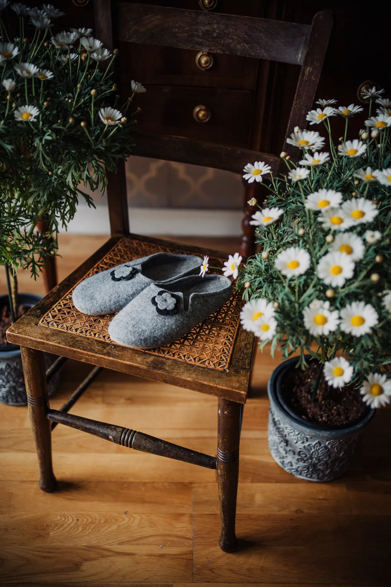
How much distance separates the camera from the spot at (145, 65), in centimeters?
149.6 cm
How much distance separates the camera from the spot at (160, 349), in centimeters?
115.4 cm
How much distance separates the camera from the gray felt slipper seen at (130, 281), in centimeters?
124.6 cm
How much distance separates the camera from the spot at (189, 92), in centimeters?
153.5 cm
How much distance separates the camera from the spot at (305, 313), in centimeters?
97.9 cm
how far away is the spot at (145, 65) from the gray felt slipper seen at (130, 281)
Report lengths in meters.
0.530 m
